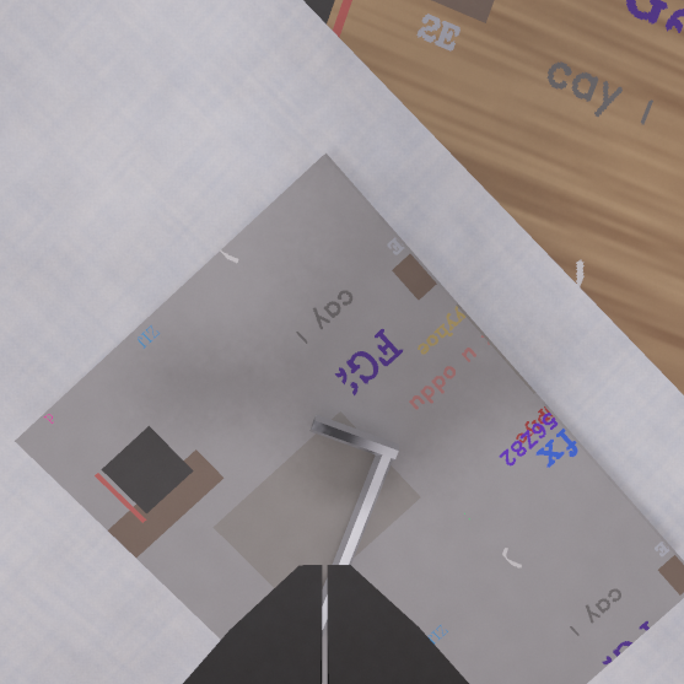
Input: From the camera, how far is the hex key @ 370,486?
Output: 148 mm.
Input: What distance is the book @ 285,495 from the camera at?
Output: 152 mm.
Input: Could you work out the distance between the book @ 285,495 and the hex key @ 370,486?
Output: 25 mm.
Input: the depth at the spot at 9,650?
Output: 167 mm.
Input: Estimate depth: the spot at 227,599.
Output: 154 mm.
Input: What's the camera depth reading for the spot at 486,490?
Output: 155 mm.
